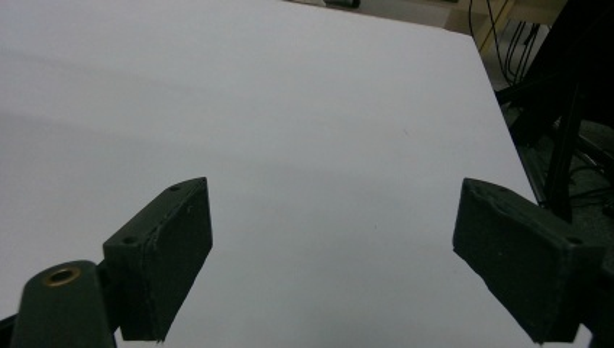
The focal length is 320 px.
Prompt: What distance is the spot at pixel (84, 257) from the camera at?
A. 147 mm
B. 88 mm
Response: A

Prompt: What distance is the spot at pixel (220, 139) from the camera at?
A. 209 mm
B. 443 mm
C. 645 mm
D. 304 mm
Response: A

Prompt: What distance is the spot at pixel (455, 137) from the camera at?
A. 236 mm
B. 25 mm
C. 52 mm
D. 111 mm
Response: A

